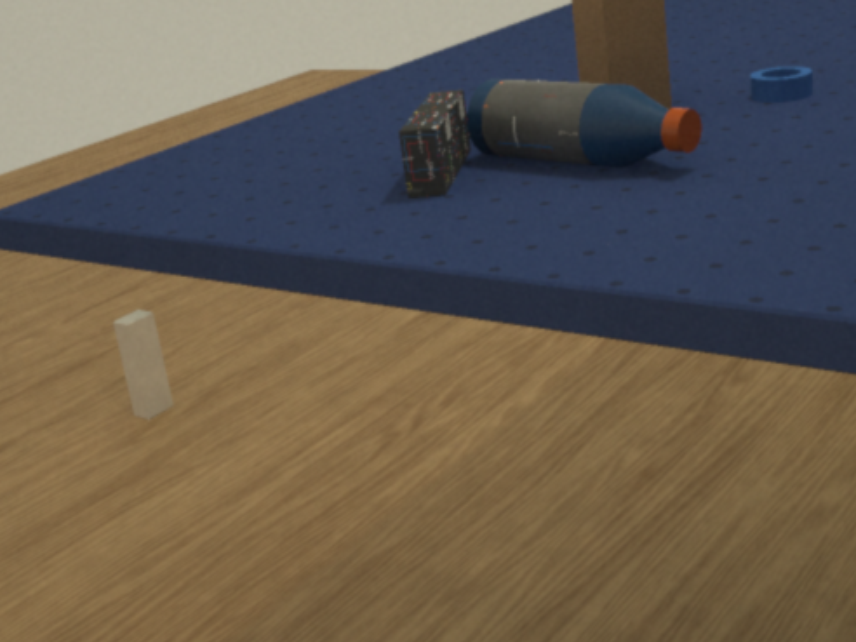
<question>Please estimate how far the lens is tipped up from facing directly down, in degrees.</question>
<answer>69</answer>
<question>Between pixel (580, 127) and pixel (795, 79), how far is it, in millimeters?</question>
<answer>237</answer>
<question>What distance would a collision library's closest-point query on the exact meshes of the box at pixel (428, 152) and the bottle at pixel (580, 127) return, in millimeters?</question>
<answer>7</answer>
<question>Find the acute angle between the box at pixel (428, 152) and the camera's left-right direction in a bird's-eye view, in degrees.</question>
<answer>80</answer>
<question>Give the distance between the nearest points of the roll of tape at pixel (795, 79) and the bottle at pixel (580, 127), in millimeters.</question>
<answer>164</answer>
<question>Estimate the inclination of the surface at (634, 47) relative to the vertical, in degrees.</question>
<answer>0</answer>
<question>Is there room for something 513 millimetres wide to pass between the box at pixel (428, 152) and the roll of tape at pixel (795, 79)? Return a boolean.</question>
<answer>false</answer>
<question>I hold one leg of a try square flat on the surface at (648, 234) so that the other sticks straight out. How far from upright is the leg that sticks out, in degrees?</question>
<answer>0</answer>
